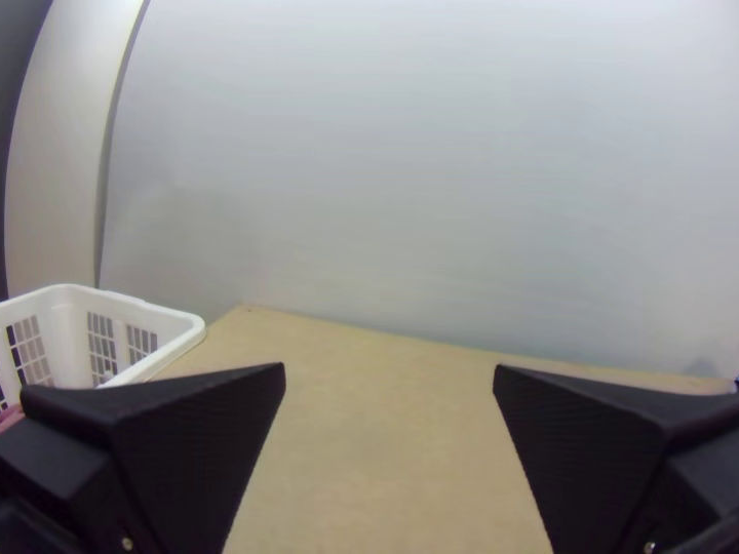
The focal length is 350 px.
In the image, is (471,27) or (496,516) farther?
(471,27)

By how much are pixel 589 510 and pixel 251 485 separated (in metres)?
0.214

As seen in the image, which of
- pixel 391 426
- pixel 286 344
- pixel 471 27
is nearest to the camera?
pixel 391 426

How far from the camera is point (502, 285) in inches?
22.19

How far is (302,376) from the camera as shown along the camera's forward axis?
349 millimetres

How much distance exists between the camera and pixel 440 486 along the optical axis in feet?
0.743

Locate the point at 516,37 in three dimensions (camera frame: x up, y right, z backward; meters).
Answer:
(0.408, 0.242, -0.459)

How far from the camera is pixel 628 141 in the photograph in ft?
1.602

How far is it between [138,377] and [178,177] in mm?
420

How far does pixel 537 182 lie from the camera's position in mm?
523

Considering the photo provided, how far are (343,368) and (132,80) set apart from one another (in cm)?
68.1

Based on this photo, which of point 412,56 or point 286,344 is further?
point 412,56

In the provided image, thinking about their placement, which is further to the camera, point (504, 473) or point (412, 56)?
point (412, 56)

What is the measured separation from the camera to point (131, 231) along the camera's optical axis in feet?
1.912

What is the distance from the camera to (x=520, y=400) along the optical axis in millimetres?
88

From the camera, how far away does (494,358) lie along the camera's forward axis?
0.460 meters

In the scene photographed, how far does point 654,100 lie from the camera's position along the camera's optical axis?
0.458 metres

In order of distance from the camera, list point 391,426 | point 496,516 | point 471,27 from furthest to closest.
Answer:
point 471,27, point 391,426, point 496,516

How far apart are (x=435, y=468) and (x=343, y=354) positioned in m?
0.193

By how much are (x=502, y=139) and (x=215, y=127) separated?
18.88 inches

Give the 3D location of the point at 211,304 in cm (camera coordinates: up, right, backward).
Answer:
(-4.8, -28.6, -59.7)

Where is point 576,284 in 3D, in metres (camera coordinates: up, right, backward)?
(-0.012, 0.367, -0.554)

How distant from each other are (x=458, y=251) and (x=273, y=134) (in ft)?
1.167
